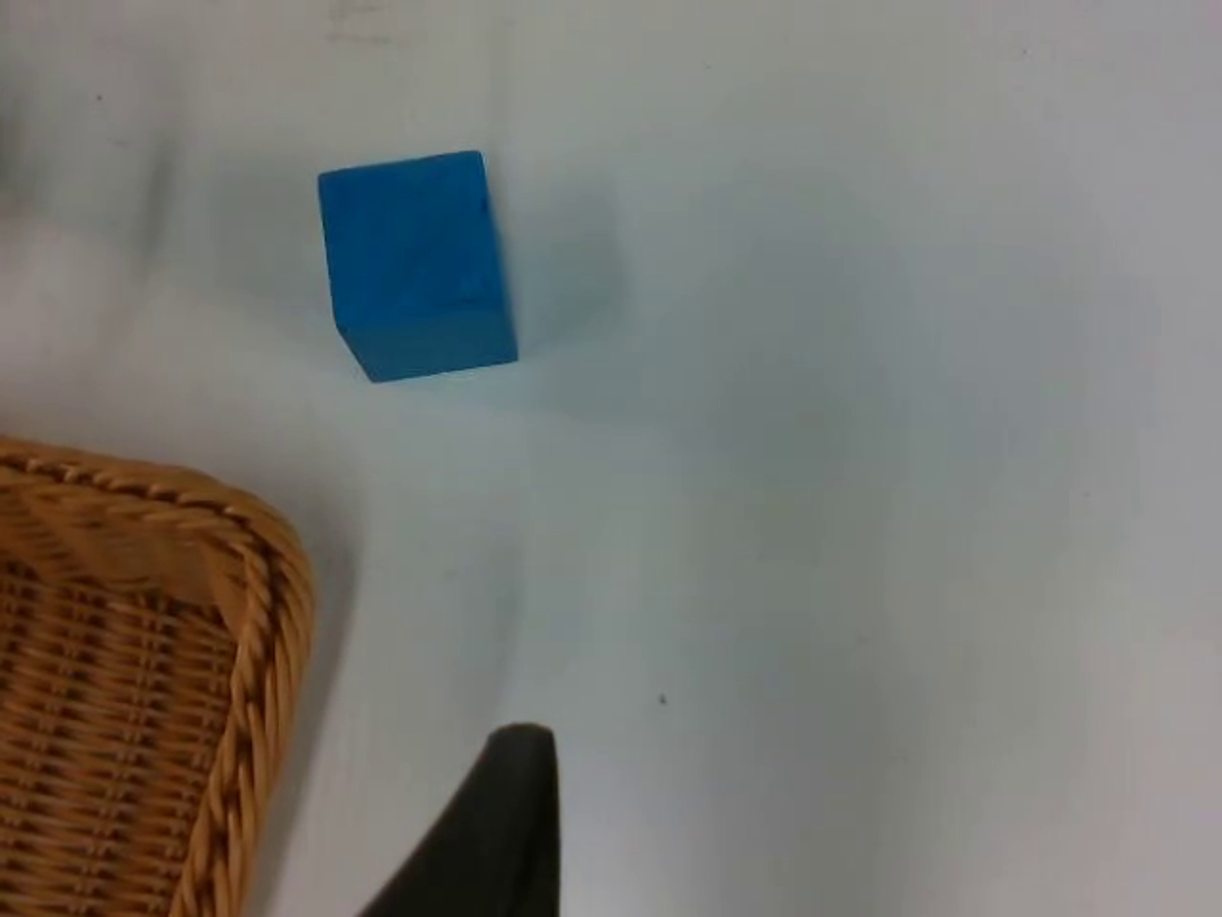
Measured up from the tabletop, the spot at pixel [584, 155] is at 0.000 metres.
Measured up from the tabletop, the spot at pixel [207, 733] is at 0.015 metres.
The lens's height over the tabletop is 0.360 metres.
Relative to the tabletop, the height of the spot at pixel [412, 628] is 0.000 metres.
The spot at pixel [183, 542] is 0.055 metres above the tabletop.
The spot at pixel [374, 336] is 0.040 metres above the tabletop.
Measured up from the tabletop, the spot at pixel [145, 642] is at 0.015 metres.
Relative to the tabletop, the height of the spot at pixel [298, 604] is 0.062 metres.
